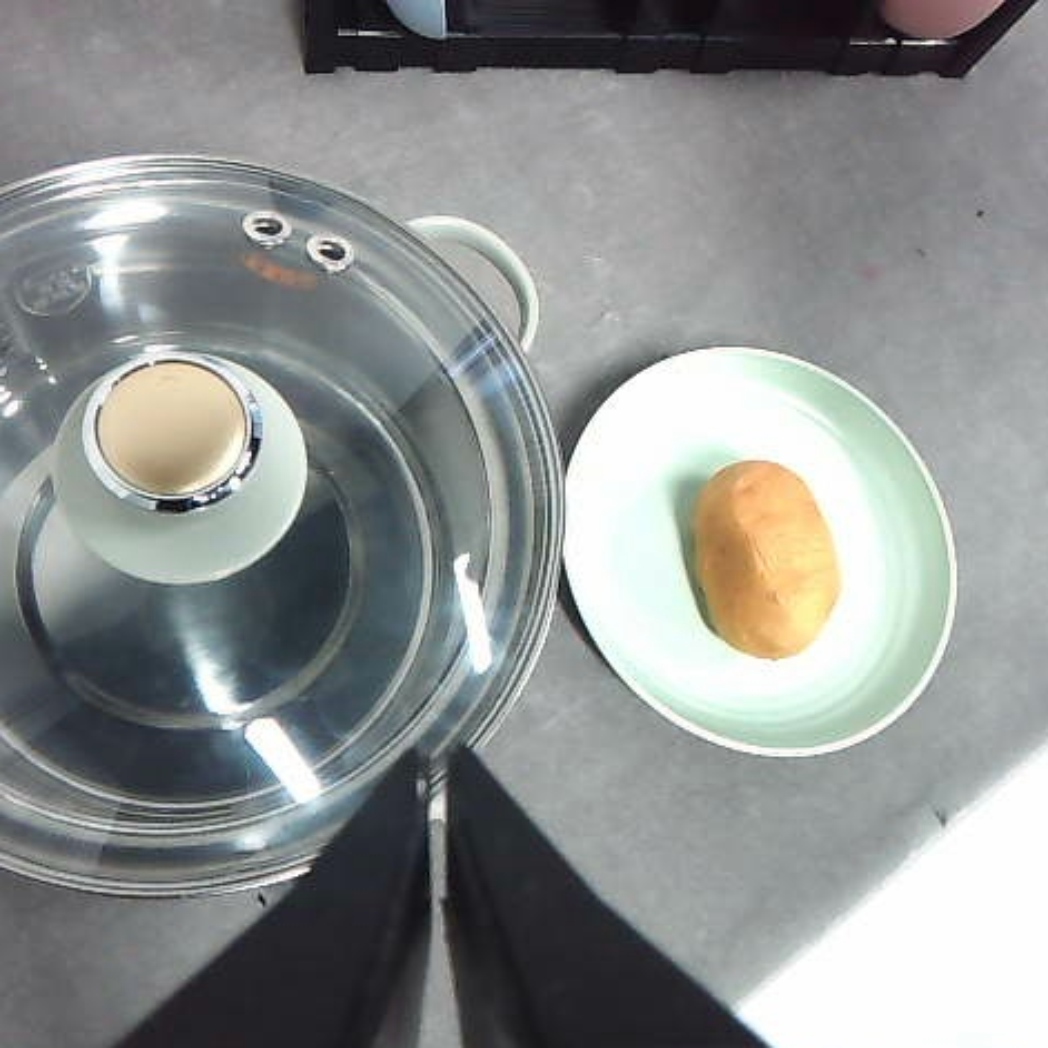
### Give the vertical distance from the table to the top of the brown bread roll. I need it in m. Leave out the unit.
0.060

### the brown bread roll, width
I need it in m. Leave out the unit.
0.062

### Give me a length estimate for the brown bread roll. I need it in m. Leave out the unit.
0.094

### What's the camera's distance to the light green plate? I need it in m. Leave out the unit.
0.521

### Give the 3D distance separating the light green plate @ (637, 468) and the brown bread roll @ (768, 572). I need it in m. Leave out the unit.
0.095

